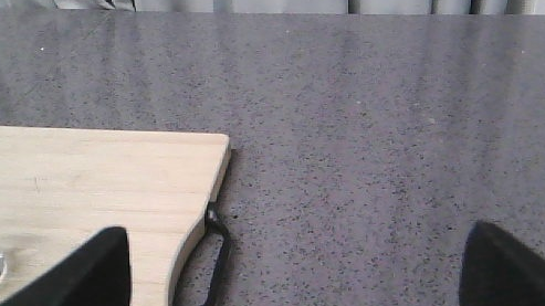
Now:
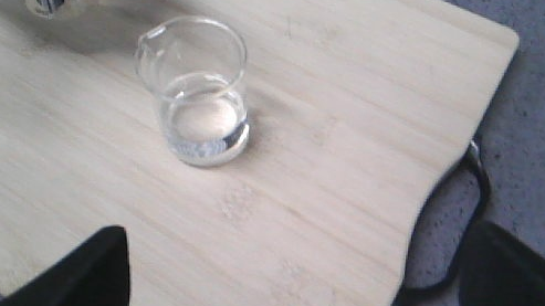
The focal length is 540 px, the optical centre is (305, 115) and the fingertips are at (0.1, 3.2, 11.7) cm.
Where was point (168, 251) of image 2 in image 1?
out of view
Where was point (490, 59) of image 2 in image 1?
[209, 154]
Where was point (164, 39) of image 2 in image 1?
out of view
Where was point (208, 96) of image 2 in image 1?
out of view
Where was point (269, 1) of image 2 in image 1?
[14, 173]
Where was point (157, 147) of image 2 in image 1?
out of view
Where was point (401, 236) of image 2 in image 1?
[160, 286]
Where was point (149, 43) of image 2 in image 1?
out of view
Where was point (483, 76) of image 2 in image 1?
[206, 166]
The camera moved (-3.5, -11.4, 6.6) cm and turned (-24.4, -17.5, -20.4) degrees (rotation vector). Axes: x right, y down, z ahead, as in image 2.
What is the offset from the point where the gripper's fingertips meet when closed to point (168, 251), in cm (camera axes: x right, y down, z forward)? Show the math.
Same point in image 1: out of view, so can't triangulate
Estimated depth ≈ 25.1 cm
Right of the camera = (x − centre x) × depth / focal length = (168 − 305) × 25.1 / 540 = -6.4 cm
Down from the camera = (y − centre y) × depth / focal length = (251 − 115) × 25.1 / 540 = 6.3 cm
From the fingertips = (right, down, depth) − fingertips = (-6.4, 6.3, 25.1) − (0.1, 3.2, 11.7) = (-6.5, 3.1, 13.4) cm
Between the fingers? no
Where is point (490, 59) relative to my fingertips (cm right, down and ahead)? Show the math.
Same point in image 1: (209, 154)
Lens distortion: small
Without the rotation = (209, 154) rotated by (24.4, 17.5, 20.4) degrees = (409, -89)
Disparity in y = -89 − 59 = -148 px
Pixels from centre = -89 − 115 = -204 px
Depth = (focal length × move down − pixels from centre × move ahead) / disparity = (540 × (-11.4) − (-204) × 6.6) / (-148) = (-6156 − (-1346.4)) / (-148) = -4809.6 / (-148) = 32.5 cm
Right of the camera = (x − centre x) × depth / focal length = (490 − 305) × 32.5 / 540 = 11.1 cm
Down from the camera = (y − centre y) × depth / focal length = (59 − 115) × 32.5 / 540 = -3.4 cm
From the fingertips = (right, down, depth) − fingertips = (11.1, -3.4, 32.5) − (0.1, 3.2, 11.7) = (11.0, -6.6, 20.8) cm
Between the fingers? no
